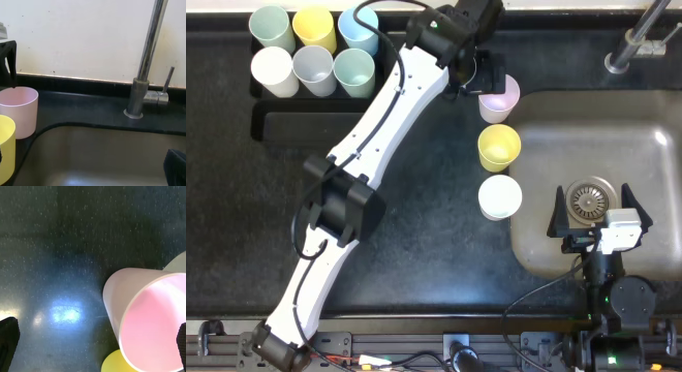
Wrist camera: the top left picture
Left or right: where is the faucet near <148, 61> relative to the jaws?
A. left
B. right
B
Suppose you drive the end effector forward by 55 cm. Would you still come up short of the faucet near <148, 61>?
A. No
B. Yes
A
